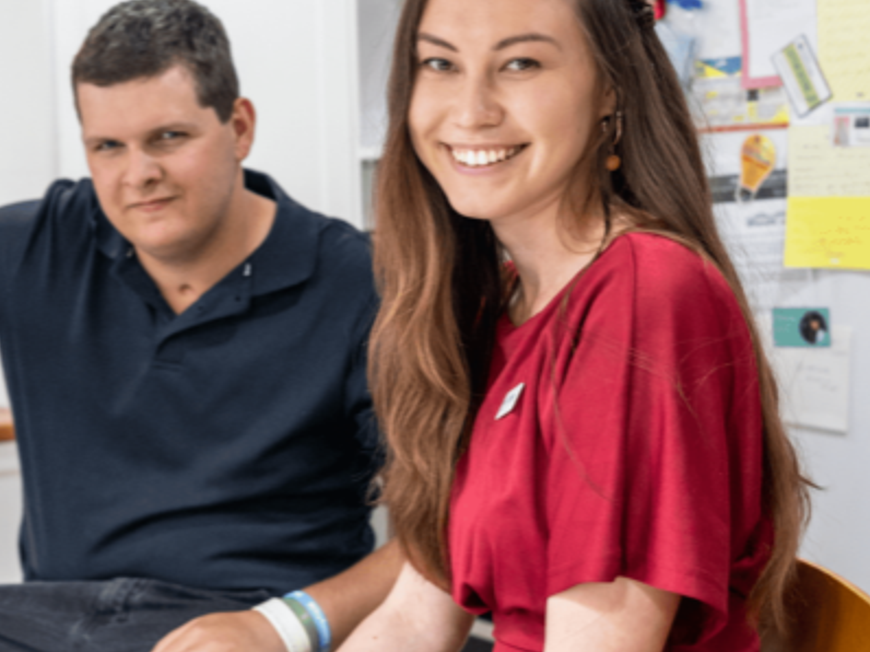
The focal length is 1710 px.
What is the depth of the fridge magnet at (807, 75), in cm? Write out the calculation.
Opposite edges: (788, 40), (816, 110)
Physical size: about 6.7 cm
Size in the image = sqrt((816 - 788)^2 + (110 - 40)^2) = 75 px
Depth = focal length * physical size / size in the image = 1710 * 6.7 / 75 = 152.8 cm
